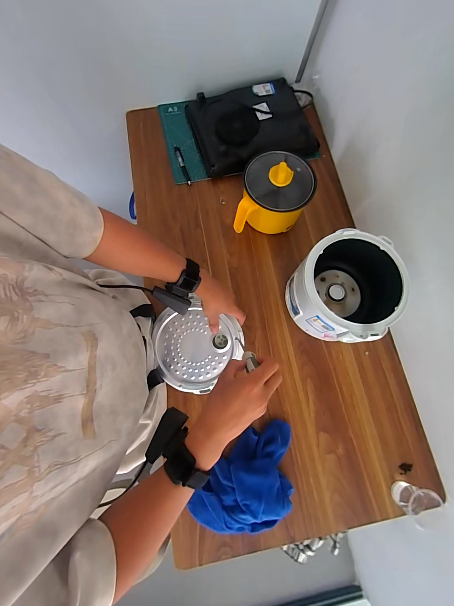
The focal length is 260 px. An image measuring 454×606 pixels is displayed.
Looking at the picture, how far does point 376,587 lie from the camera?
1.128 metres

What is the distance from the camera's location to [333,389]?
0.625 meters

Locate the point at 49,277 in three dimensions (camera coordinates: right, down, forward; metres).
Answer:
(-0.191, -0.028, 0.279)

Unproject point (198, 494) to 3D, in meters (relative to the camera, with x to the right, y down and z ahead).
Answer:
(-0.059, 0.394, 0.532)

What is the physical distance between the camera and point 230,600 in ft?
3.715

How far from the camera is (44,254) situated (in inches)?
11.73

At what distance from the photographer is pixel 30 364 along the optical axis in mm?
221

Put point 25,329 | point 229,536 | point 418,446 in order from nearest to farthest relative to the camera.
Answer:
point 25,329
point 229,536
point 418,446

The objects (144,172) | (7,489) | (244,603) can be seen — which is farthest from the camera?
(244,603)

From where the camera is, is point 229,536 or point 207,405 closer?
point 207,405

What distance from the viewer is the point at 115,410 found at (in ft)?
1.061

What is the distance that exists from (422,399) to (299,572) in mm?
1170

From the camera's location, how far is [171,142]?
79.3 cm

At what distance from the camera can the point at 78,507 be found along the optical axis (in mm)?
277

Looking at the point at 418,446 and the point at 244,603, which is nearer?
the point at 418,446

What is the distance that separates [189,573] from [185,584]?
0.137 ft

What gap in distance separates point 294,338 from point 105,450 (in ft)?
1.553

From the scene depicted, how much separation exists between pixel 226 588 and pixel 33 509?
147.0cm

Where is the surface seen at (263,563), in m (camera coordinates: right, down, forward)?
(0.177, 1.257, 1.252)

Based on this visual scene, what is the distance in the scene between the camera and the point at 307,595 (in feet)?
3.697

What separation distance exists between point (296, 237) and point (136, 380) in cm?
55.8

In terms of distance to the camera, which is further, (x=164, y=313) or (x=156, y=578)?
(x=156, y=578)

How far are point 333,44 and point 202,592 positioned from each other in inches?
83.20
